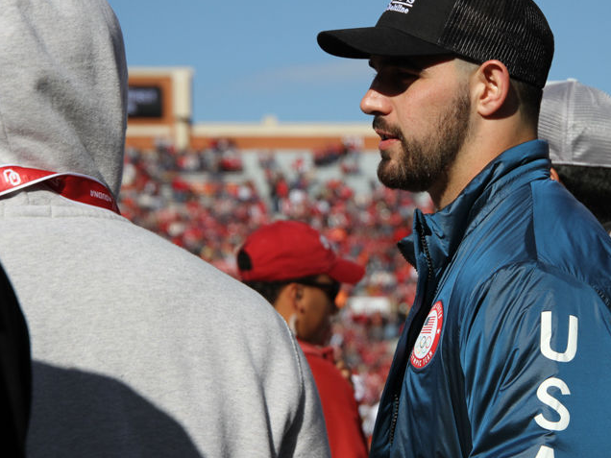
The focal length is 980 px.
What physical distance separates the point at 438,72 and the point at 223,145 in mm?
34327

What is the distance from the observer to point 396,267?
27809 mm

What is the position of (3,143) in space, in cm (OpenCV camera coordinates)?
(-43, -12, 142)

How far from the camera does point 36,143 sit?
1.42m

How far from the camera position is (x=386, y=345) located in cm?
2285

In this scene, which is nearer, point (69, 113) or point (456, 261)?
point (69, 113)

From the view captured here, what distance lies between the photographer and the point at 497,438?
1.53 metres

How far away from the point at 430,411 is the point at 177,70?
3681 centimetres

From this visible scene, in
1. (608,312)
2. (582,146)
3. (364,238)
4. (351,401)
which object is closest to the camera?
(608,312)

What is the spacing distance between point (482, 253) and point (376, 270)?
84.3 ft

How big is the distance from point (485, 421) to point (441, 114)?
702 mm

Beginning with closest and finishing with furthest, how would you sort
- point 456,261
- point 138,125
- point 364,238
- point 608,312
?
point 608,312 → point 456,261 → point 364,238 → point 138,125

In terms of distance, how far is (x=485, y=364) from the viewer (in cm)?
159

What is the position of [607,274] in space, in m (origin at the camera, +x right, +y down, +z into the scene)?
(0.51, 0.08, 1.64)

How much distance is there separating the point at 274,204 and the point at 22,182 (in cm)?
3133

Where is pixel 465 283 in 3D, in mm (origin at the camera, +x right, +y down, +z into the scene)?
(284, 97, 1728)

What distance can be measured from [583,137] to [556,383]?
1.30m

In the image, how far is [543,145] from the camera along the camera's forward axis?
1.96m

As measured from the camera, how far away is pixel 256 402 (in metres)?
1.37

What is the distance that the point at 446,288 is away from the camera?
5.92 feet

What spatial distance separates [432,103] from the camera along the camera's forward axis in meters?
2.00

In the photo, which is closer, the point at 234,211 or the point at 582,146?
the point at 582,146

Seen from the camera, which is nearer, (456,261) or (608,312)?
(608,312)
